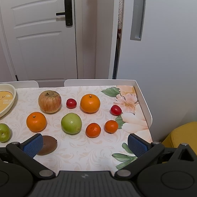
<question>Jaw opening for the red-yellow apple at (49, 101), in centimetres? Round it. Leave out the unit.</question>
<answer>7</answer>
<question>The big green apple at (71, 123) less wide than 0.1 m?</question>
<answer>Yes.</answer>
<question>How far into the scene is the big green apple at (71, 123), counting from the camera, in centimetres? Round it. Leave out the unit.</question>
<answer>33</answer>
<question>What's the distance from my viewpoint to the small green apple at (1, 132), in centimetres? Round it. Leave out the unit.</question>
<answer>31</answer>
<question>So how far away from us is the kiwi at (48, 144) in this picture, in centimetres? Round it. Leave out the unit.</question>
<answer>30</answer>
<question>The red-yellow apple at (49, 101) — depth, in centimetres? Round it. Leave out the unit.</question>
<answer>37</answer>
